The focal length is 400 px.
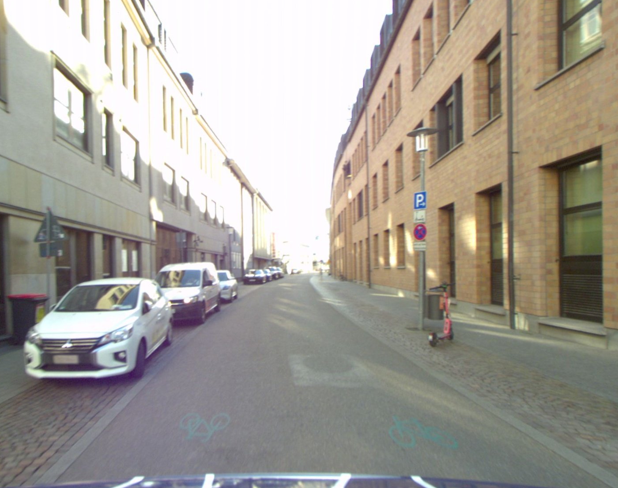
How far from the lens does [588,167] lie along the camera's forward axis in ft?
31.0

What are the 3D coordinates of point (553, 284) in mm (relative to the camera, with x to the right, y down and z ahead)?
(4793, 894, 9819)

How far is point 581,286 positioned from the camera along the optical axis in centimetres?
935

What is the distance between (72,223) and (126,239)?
4.17 meters

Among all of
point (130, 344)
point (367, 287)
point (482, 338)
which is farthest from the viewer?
point (367, 287)

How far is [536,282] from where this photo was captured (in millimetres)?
10045

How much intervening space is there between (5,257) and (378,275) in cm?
2225

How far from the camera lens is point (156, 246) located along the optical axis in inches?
713

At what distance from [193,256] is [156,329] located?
19.3 meters

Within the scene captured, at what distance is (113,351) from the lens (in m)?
5.04

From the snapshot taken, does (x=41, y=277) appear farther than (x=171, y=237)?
No

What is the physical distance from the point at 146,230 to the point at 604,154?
14678 mm

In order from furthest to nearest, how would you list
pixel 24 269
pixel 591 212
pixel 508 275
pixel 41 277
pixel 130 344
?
pixel 508 275 → pixel 591 212 → pixel 41 277 → pixel 24 269 → pixel 130 344

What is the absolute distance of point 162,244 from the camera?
20181 millimetres

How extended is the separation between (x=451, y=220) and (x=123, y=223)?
1180 cm

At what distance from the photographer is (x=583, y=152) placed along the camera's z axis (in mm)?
8855

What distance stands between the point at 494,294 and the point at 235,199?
3207 cm

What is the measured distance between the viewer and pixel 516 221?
1082 centimetres

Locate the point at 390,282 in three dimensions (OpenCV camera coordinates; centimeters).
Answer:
(401, 217, 2370)

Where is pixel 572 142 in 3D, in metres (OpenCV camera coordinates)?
(4.62, -1.83, 9.09)

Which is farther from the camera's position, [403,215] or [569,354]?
[403,215]

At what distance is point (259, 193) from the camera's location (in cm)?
5617

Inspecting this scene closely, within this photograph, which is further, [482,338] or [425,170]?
[425,170]
